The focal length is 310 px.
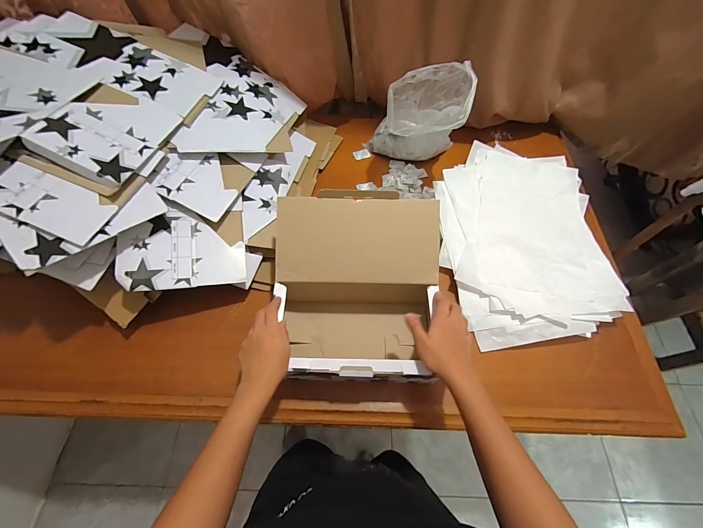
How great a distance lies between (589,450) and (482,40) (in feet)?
4.64

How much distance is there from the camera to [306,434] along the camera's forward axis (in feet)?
3.84

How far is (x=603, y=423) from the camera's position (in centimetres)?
52.1

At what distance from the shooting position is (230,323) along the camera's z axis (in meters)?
0.60

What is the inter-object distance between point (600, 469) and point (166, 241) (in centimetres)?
159.0

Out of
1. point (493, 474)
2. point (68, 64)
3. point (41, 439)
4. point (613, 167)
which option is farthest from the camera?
point (613, 167)

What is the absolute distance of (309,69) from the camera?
754 mm

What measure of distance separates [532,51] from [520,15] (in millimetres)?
92

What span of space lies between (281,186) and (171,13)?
49.2cm

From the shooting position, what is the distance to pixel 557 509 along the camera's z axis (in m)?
0.32

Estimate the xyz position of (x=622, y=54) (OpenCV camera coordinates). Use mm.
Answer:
(582, -450, 664)

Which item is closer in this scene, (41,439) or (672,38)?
(672,38)

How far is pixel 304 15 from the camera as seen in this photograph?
25.60 inches

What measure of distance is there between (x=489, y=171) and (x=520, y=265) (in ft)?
0.82

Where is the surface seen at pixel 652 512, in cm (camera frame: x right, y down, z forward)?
(107.3, 88.4, 110.3)

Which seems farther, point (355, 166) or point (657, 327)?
point (657, 327)

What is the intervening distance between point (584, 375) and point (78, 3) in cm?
128.5

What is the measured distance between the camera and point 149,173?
535mm

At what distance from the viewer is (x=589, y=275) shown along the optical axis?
598 millimetres

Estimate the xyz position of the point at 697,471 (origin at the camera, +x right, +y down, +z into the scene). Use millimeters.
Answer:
(1292, 774, 1155)

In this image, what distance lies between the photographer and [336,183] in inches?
29.77

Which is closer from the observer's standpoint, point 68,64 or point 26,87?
point 26,87

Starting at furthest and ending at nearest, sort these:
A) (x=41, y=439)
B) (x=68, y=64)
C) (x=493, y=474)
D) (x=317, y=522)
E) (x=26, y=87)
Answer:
(x=41, y=439), (x=68, y=64), (x=26, y=87), (x=317, y=522), (x=493, y=474)
